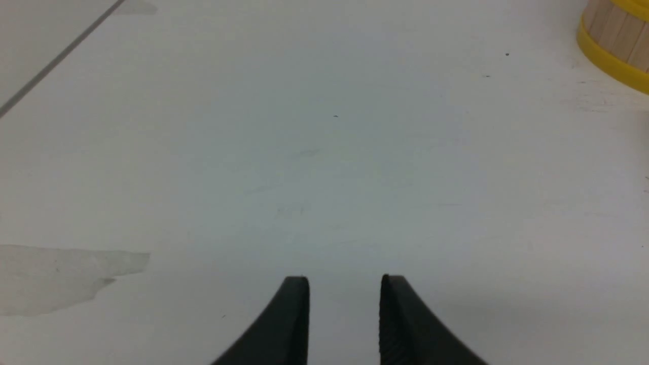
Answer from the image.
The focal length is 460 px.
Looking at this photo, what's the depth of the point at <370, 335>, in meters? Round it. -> 0.23 m
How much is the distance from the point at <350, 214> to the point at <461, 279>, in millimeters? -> 77 mm
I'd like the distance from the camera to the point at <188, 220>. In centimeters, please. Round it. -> 29 cm
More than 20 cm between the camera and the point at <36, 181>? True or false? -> true
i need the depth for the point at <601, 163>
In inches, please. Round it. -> 12 in
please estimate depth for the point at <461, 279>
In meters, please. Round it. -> 0.25 m
